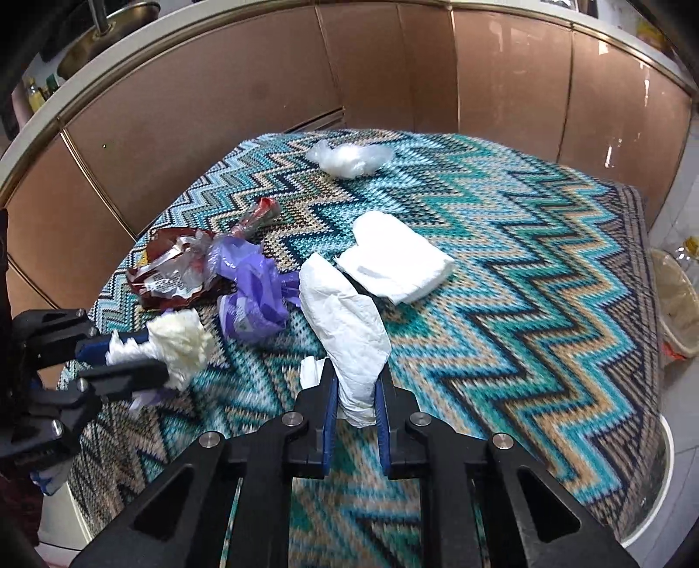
am i right that the folded white cloth at (x=393, y=258) is further from camera than the white paper napkin at (x=344, y=323)
Answer yes or no.

Yes

Which is closest to the camera between the point at (x=555, y=332) and the point at (x=493, y=193)?

The point at (x=555, y=332)

Any idea how far the white paper napkin at (x=344, y=323) is from the table at (x=545, y=306) in inches? Roughly is fine.

5 inches

Does the table at (x=545, y=306) or the point at (x=325, y=406) sit farther from the camera?

The table at (x=545, y=306)

So how far away from us is the point at (x=132, y=360) in this picture in inches? Roughly is fine.

4 inches

Is the point at (x=474, y=341) at a shallower depth than the point at (x=512, y=165)? Answer yes or no.

Yes

